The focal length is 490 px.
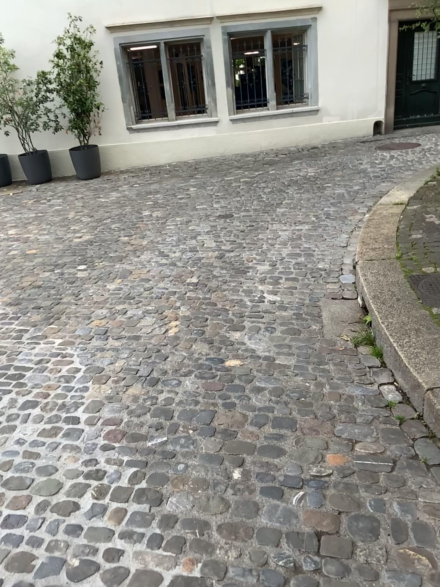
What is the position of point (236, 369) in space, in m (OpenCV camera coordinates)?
(0.10, 0.47, 2.77)

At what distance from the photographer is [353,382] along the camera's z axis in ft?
8.44

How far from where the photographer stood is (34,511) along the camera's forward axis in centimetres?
193

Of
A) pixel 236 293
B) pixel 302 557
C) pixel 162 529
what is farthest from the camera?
pixel 236 293

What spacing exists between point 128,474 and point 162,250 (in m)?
2.85

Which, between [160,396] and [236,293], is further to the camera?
[236,293]

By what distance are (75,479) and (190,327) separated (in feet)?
4.50

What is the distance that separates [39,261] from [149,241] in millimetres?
1114

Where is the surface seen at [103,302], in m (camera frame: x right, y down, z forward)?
(-0.89, 0.12, 3.76)

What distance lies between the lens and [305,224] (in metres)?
4.87

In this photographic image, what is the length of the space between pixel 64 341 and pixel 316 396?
1719 millimetres

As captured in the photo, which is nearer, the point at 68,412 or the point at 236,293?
the point at 68,412

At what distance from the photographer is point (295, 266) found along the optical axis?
4.02 m

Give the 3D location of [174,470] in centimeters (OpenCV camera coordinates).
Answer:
(-19, 77, 206)

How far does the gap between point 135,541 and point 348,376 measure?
1.41m

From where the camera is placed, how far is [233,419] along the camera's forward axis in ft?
7.71

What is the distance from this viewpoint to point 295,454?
209 centimetres

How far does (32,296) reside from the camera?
4.08 meters

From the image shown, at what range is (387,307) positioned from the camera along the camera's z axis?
114 inches

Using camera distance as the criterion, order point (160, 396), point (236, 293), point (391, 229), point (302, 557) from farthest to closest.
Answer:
point (391, 229) → point (236, 293) → point (160, 396) → point (302, 557)

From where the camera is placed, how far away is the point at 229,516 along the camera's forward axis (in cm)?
180

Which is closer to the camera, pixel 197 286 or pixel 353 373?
pixel 353 373

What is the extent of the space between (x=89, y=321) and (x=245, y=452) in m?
1.79
